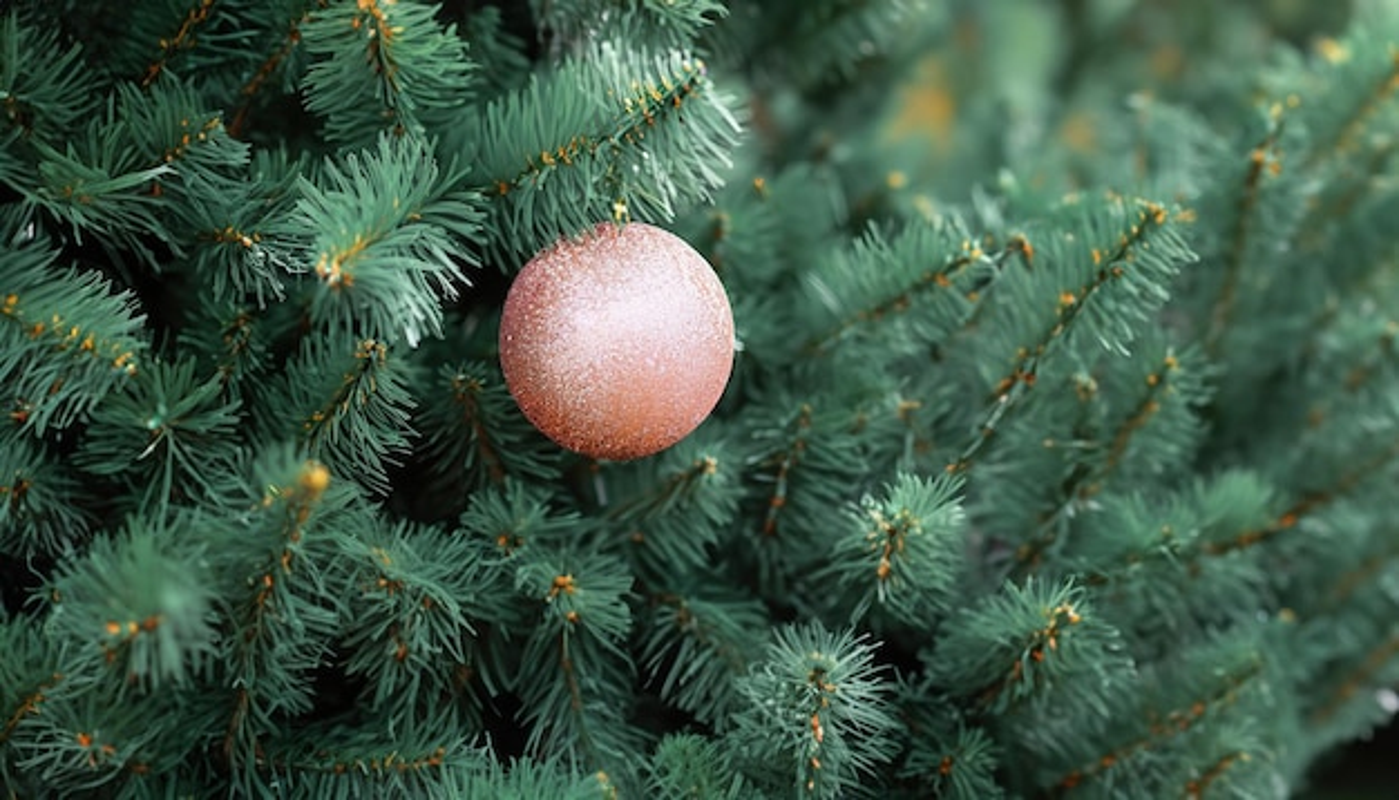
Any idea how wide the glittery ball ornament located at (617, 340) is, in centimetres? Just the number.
6.0
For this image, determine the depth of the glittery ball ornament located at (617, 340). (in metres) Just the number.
0.531
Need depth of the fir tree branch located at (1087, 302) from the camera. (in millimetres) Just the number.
586
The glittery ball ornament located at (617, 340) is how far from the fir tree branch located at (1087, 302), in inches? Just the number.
5.5
